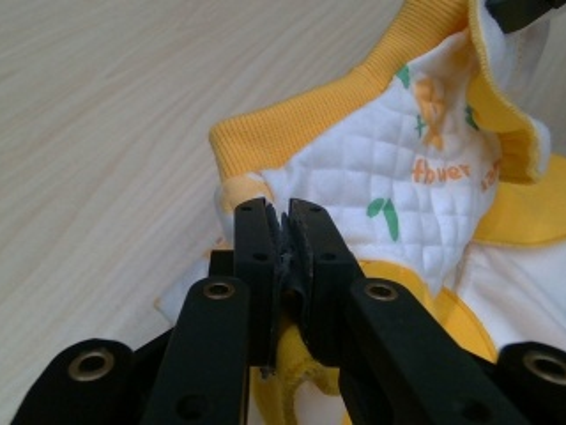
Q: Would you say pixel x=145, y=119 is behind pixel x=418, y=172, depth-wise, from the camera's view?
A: Yes.
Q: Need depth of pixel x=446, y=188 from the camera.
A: 138mm.
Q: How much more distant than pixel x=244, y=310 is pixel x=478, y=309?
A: 126mm.
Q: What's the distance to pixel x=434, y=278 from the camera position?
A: 129mm.
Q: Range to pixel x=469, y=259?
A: 204mm.
